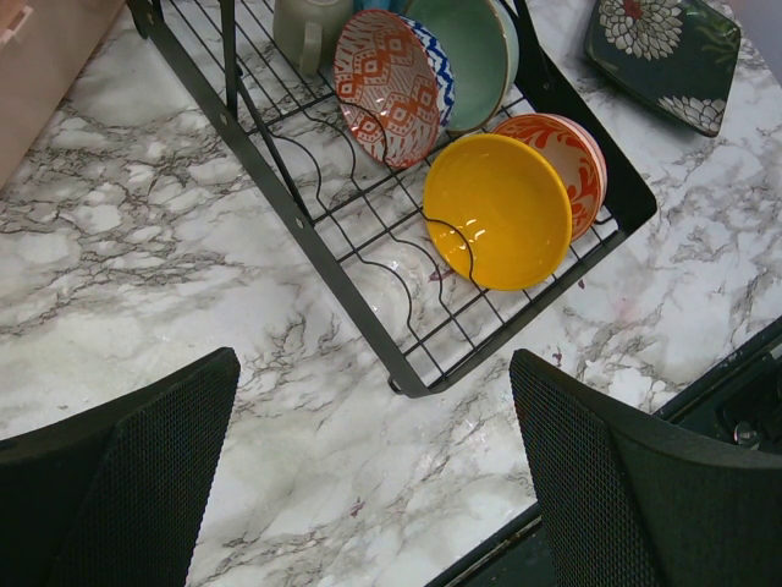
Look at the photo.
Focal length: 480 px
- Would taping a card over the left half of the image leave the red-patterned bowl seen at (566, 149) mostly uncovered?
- yes
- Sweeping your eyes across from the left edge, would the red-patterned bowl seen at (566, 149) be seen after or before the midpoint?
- after
